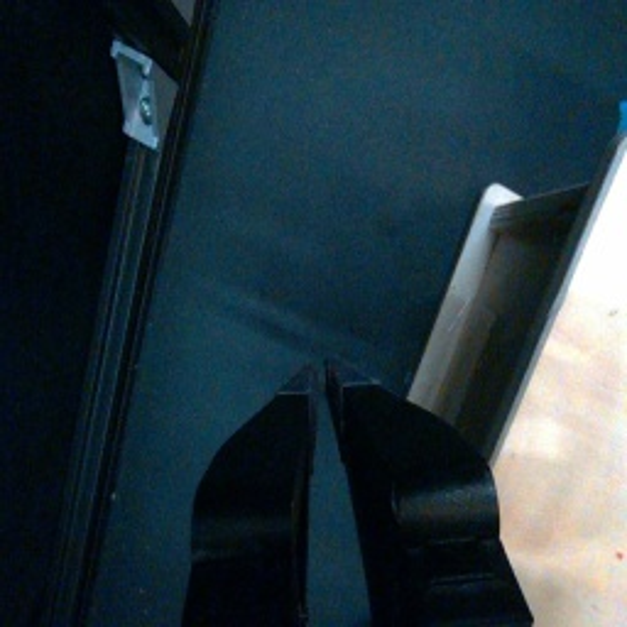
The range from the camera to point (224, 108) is 22.6 cm.
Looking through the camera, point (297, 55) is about 21.9 cm away.
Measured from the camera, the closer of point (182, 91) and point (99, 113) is point (99, 113).
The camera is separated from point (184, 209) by 23.6 cm.
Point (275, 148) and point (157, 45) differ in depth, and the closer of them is point (157, 45).
